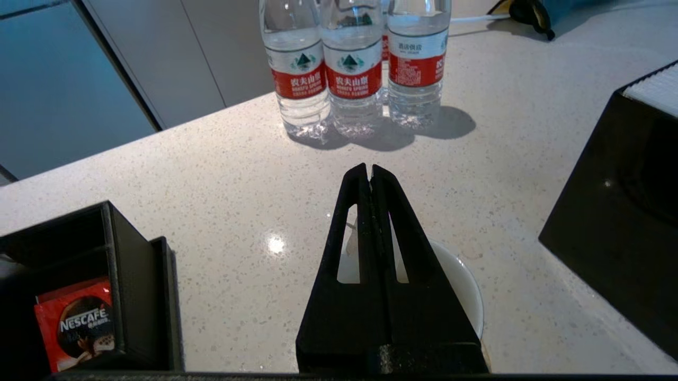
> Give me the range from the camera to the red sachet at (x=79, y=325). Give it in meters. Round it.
0.26 m.
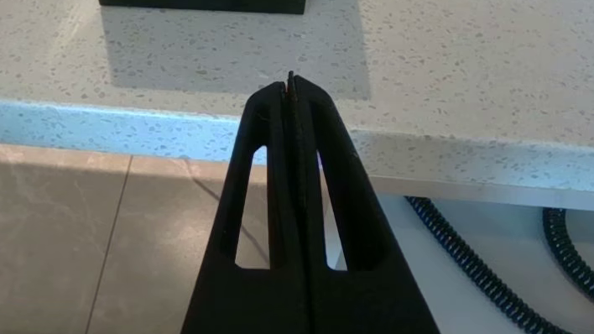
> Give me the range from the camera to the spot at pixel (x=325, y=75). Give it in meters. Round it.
0.28 m.
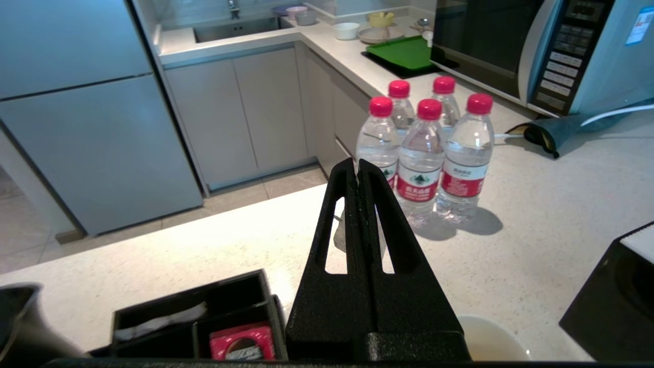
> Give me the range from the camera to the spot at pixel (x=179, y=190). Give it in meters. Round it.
1.70 m.
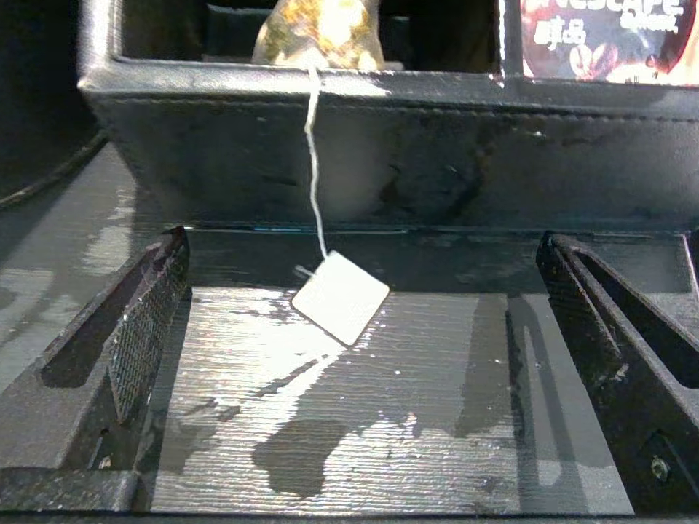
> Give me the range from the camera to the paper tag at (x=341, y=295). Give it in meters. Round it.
0.14 m.
